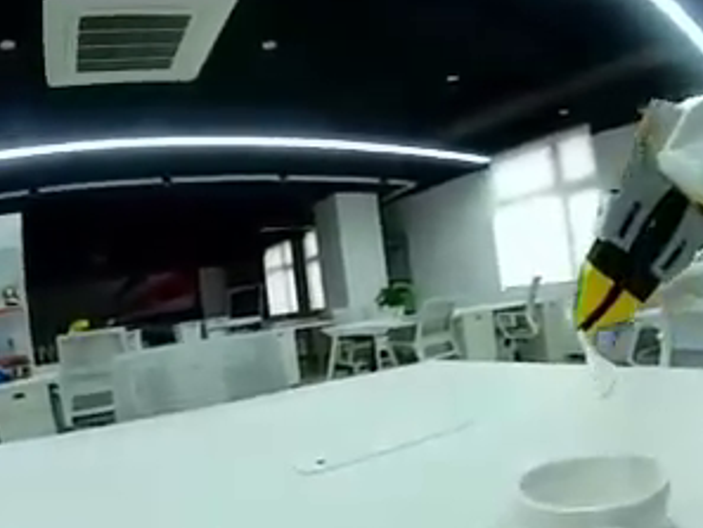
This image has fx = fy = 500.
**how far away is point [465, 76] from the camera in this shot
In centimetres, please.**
Around 370.3 centimetres.

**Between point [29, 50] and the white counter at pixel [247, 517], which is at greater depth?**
Point [29, 50].

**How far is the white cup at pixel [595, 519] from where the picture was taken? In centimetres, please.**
Around 21.3 centimetres.

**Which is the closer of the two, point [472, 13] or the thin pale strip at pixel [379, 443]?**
The thin pale strip at pixel [379, 443].

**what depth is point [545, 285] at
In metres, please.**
Around 5.437 metres.

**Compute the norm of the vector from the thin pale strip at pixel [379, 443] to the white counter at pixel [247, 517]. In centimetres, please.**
Around 25.7 centimetres.

